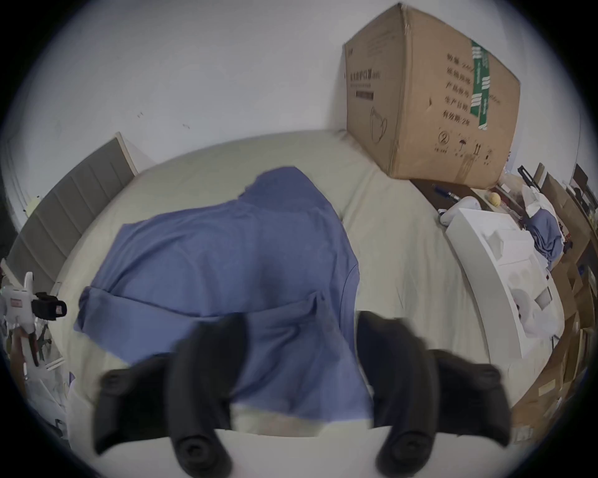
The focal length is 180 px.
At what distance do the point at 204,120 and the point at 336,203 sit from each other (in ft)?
3.184

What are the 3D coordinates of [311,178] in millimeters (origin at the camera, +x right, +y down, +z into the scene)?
(33, -158, 442)

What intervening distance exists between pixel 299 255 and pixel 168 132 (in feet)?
3.951

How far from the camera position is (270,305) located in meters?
0.218

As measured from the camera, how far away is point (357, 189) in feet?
1.281

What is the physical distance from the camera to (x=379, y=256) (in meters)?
0.260

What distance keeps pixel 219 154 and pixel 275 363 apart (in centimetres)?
83.0

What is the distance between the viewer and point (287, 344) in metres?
0.187

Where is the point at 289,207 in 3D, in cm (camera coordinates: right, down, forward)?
(-1.8, -6.1, 33.5)

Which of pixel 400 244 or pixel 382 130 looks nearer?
pixel 400 244

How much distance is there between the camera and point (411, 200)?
0.359m

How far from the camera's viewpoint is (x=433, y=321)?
0.581 feet

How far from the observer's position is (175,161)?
82.0 cm

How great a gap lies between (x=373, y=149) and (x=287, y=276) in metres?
0.537

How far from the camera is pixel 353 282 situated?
8.88 inches

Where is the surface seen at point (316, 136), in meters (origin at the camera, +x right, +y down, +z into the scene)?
(0.085, -0.486, 0.746)

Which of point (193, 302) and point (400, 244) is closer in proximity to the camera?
point (193, 302)

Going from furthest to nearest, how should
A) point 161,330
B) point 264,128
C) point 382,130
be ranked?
point 264,128 → point 382,130 → point 161,330

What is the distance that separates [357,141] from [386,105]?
314mm

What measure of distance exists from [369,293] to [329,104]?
0.964 metres

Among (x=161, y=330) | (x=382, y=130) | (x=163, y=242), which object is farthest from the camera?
(x=382, y=130)

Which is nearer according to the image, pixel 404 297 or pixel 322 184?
pixel 404 297

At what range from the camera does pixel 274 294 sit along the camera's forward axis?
22.7 cm
